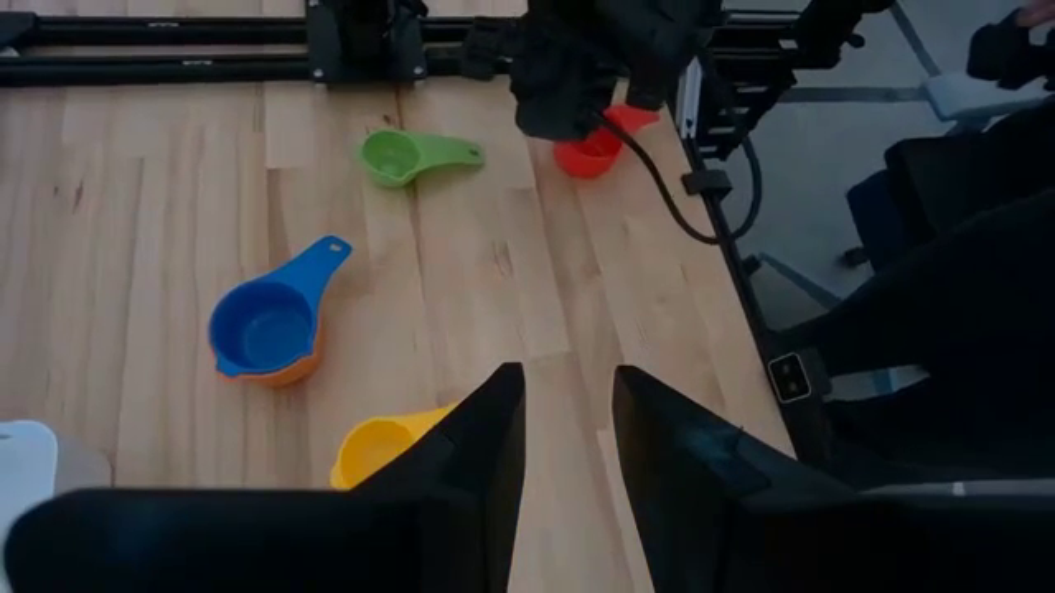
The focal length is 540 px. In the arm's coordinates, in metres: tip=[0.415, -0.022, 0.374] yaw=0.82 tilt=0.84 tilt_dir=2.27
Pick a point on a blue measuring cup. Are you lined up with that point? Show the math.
Blue measuring cup: at (266, 330)
Where the gripper would land if lowered straight down: (483, 533)
Error right in the image ~ -0.196 m
Error up in the image ~ 0.155 m
Image right, in the arm's axes = (cos(yaw), sin(yaw)) = (cos(0.82), sin(0.82)) = (0.682, 0.731)
Image up, in the arm's axes = (-sin(yaw), cos(yaw)) = (-0.731, 0.682)
Move = error right * image right + error up * image up = -0.196 * (0.682, 0.731) + 0.155 * (-0.731, 0.682) = (-0.247, -0.038) m
Goal = tip + move = (0.415, -0.022) + (-0.247, -0.038) = (0.168, -0.060) m
Distance to move = sqrt((-0.247)**2 + (-0.038)**2) = 0.250 m
Lined up (within 0.02 m)? 0.250 >= 0.02, so no
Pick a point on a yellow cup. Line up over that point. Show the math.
Yellow cup: at (386, 435)
Where the gripper would land if lowered straight down: (483, 533)
Error right in the image ~ -0.085 m
Error up in the image ~ 0.072 m
Image right, in the arm's axes = (cos(yaw), sin(yaw)) = (cos(0.82), sin(0.82)) = (0.682, 0.731)
Image up, in the arm's axes = (-sin(yaw), cos(yaw)) = (-0.731, 0.682)
Move = error right * image right + error up * image up = -0.085 * (0.682, 0.731) + 0.072 * (-0.731, 0.682) = (-0.111, -0.013) m
Goal = tip + move = (0.415, -0.022) + (-0.111, -0.013) = (0.304, -0.035) m
Distance to move = sqrt((-0.111)**2 + (-0.013)**2) = 0.112 m
Lined up before the move (within 0.02 m)? 0.112 >= 0.02, so no
